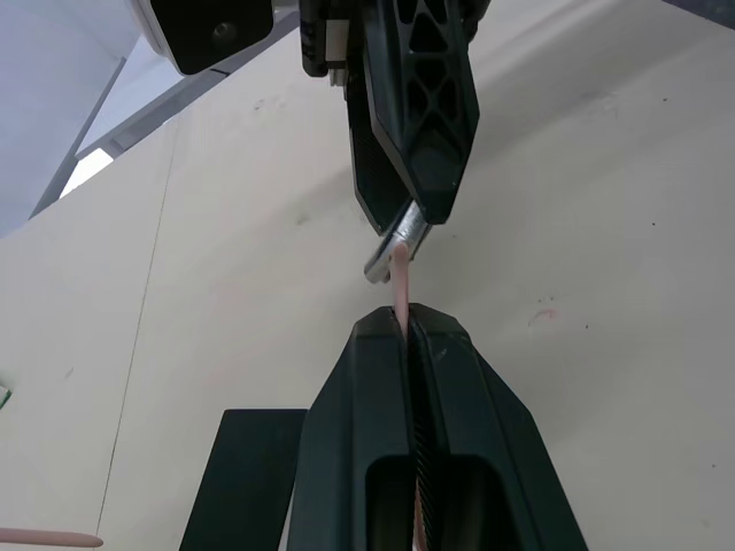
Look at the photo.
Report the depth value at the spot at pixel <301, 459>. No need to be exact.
62 millimetres
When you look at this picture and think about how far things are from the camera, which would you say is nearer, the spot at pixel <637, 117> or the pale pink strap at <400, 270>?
the pale pink strap at <400, 270>
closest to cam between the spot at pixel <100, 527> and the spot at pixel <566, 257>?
the spot at pixel <566, 257>
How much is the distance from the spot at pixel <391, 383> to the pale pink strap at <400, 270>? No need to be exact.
34 millimetres
